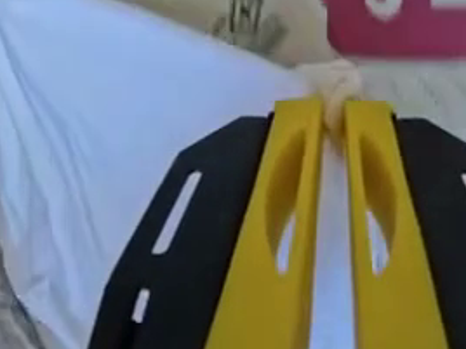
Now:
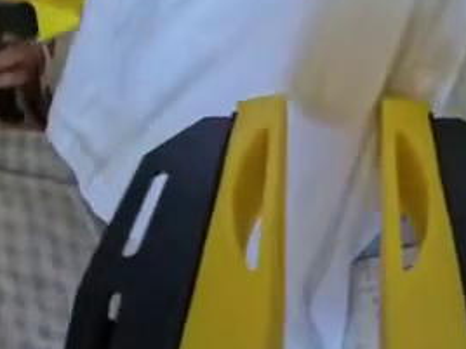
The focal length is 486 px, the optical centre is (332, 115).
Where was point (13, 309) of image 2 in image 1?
out of view
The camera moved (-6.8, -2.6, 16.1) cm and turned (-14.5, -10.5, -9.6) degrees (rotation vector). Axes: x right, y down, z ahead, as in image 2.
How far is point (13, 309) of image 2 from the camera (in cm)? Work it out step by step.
Same point in image 1: out of view, so can't triangulate
Depth by eye ≈ 33.5 cm
